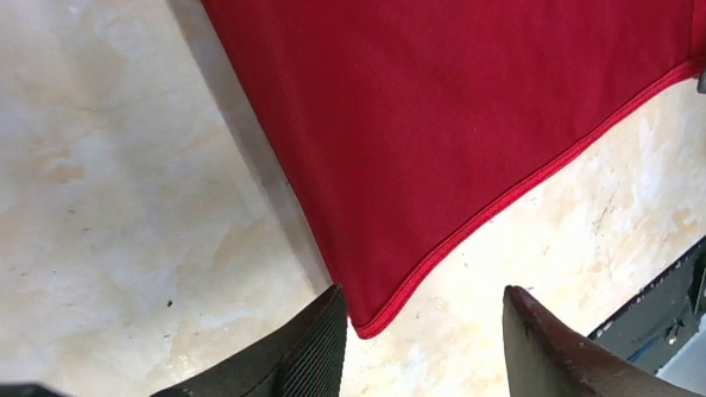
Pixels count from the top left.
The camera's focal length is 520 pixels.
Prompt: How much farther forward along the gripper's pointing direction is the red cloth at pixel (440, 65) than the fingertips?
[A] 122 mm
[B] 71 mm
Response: [B]

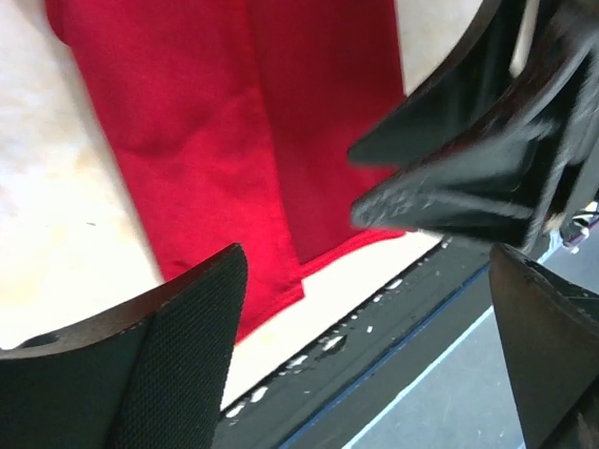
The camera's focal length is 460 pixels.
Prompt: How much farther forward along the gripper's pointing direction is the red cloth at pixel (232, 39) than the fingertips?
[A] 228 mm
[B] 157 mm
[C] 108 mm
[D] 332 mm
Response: [C]

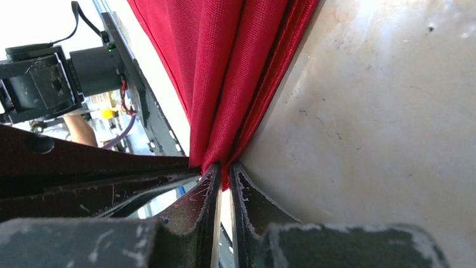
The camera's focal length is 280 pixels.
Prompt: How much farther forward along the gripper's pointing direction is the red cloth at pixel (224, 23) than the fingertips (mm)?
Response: 8 mm

